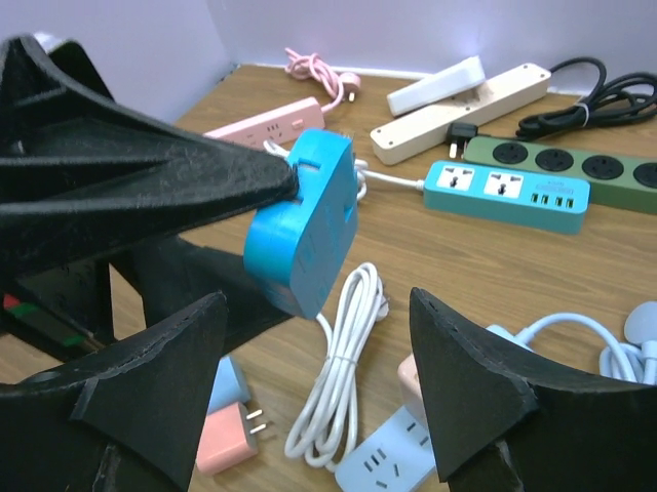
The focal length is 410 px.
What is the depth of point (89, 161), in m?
0.115
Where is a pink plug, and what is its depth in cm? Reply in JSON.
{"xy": [350, 81], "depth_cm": 62.1}
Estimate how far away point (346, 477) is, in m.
0.283
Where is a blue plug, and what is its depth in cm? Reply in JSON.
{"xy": [300, 238], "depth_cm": 11.9}
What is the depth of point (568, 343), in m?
0.334
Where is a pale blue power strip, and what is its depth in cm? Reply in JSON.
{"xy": [550, 202], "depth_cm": 39.3}
